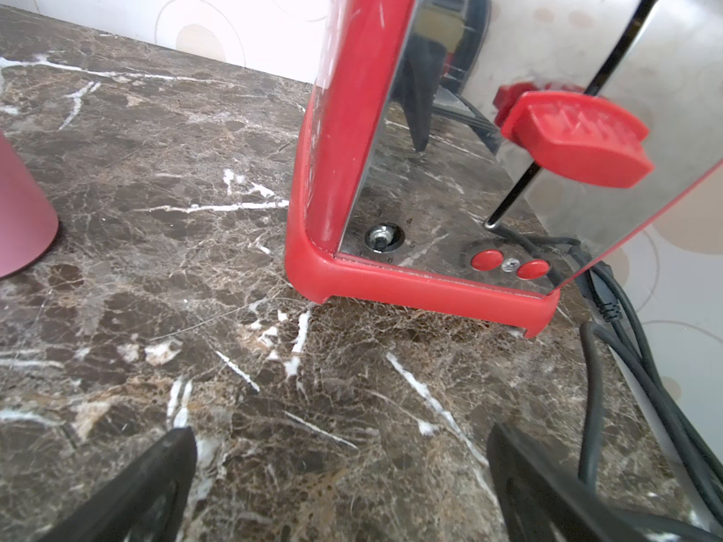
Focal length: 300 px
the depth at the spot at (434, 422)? The spot at (434, 422) appears at a camera distance of 172mm.
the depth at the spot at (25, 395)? From the lens, the spot at (25, 395) is about 125mm away.
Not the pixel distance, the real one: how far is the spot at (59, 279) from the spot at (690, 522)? From the spot at (59, 279) to the spot at (690, 522) it is 375mm.
